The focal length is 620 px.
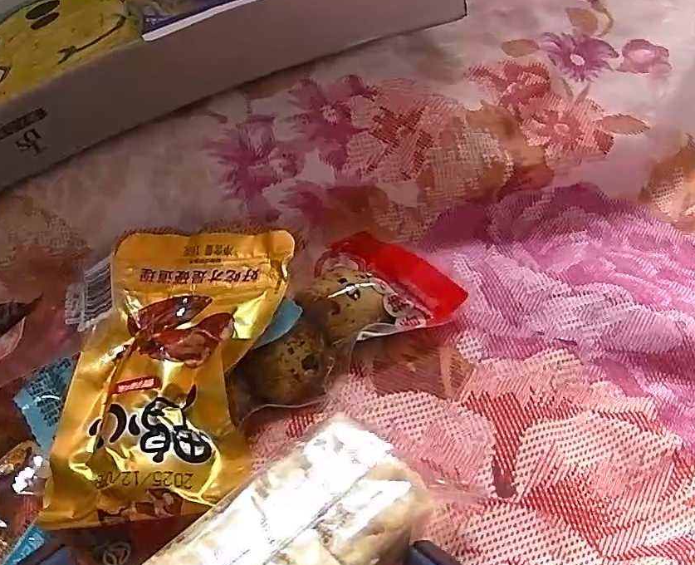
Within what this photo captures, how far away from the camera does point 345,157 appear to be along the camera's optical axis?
0.233m

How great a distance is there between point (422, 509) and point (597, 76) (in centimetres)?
20.6

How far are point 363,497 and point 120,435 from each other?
0.068m

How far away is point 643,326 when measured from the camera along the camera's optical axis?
187mm

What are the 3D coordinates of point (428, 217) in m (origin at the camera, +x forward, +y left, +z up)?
(0.239, -0.032, 0.026)

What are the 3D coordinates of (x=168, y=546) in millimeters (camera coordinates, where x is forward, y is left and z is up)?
(128, 40, -60)

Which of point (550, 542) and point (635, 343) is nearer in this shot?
point (550, 542)

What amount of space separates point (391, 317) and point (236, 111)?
10.1 cm

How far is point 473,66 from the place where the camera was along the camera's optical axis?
25.5 centimetres

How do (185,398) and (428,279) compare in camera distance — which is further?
(428,279)

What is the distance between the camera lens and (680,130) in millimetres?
240

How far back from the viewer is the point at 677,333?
18.1 cm

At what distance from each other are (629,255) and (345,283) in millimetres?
110

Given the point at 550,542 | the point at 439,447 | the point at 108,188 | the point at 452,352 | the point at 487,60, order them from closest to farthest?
the point at 550,542 → the point at 439,447 → the point at 452,352 → the point at 108,188 → the point at 487,60

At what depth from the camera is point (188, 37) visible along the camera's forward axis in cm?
20.5

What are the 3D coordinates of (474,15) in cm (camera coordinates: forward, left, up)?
(27.4, -6.4, 12.9)

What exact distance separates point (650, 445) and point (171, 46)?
20.2 cm

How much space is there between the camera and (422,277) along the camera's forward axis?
0.212 m

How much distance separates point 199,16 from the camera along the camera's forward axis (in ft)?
0.658

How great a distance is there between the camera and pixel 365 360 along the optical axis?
20.0cm

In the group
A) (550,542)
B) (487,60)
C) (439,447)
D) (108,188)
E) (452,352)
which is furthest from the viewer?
(487,60)

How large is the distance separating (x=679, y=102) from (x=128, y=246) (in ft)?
0.776

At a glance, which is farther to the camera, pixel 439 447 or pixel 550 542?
pixel 439 447
